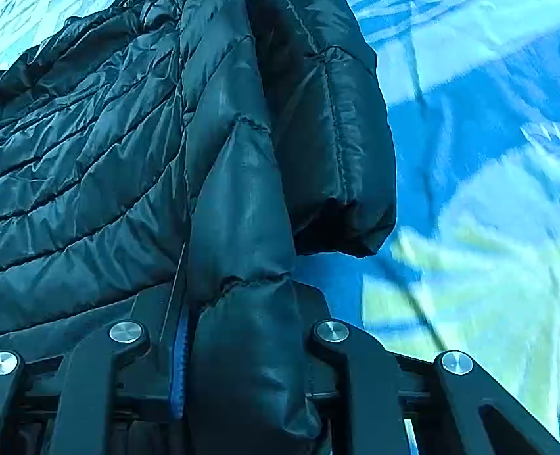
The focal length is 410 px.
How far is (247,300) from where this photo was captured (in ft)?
0.275

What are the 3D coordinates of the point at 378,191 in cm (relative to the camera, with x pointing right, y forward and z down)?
(2.8, 11.1, -1.0)

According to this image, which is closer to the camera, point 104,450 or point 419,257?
point 104,450

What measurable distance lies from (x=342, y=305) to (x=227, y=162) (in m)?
0.083

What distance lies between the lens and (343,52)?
127 millimetres

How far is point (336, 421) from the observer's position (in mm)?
72

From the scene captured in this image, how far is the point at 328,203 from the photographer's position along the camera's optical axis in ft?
0.351

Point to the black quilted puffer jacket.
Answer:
[73,151]

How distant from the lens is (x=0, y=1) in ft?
2.597

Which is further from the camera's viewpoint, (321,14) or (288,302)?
(321,14)

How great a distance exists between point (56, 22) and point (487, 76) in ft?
1.718

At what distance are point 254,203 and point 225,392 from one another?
0.044 metres

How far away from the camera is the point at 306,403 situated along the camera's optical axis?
0.072m

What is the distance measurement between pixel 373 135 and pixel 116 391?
0.311ft

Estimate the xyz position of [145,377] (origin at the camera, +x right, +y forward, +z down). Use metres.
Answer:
(-0.024, 0.071, 0.030)

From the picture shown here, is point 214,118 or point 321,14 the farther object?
point 321,14

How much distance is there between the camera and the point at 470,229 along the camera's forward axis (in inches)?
5.79

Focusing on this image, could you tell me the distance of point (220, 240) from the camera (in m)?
0.093
